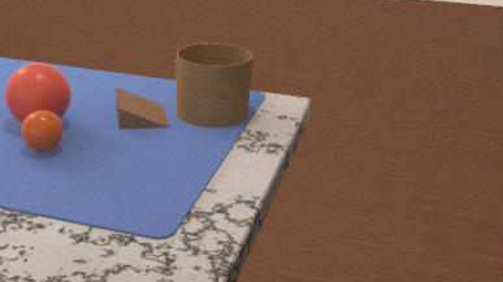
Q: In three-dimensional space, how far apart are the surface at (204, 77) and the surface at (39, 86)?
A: roughly 17 centimeters
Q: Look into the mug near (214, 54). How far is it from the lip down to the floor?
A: roughly 6 centimeters
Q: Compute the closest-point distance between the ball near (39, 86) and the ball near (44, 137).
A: roughly 1 centimeter
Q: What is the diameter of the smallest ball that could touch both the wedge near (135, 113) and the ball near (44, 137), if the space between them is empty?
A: roughly 7 centimeters
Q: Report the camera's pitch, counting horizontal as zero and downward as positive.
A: roughly 24 degrees
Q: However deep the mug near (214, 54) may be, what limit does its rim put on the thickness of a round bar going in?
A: roughly 8 centimeters
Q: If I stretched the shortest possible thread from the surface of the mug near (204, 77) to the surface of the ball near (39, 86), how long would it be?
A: roughly 11 centimeters
